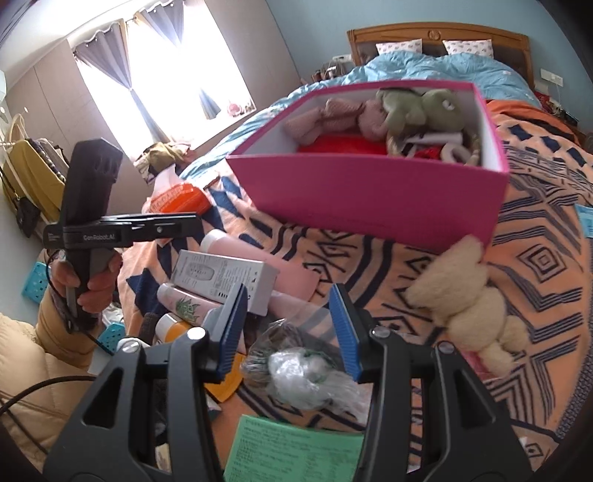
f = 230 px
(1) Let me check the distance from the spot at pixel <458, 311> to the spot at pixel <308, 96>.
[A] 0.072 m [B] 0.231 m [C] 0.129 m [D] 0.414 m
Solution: D
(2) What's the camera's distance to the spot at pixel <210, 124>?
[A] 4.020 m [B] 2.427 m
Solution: B
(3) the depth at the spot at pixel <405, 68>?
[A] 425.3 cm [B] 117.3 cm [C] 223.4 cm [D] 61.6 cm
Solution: B
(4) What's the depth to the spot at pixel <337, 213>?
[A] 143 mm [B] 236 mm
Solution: B
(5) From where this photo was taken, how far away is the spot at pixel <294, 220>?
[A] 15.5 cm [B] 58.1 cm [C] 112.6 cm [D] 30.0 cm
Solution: D
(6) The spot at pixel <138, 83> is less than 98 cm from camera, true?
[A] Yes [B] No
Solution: B
